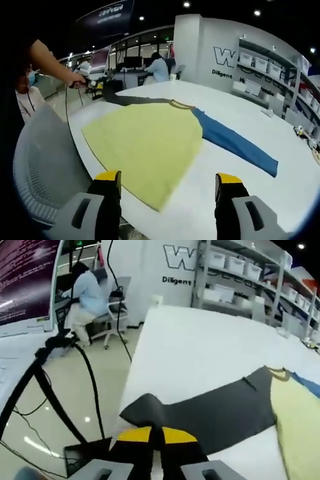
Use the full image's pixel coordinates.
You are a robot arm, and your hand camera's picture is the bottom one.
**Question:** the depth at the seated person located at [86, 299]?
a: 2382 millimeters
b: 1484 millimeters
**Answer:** b

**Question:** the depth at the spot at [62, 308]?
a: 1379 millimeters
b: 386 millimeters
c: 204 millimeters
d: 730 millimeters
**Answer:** a

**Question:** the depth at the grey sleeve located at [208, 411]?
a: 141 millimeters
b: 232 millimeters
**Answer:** b

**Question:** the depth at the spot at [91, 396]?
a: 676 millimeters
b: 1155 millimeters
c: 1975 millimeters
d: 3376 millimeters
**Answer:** b

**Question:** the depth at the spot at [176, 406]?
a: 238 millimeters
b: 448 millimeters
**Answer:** a

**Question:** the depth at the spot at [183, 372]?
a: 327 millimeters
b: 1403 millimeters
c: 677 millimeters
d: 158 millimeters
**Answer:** a

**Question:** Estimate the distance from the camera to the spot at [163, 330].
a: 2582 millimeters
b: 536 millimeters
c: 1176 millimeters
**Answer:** b

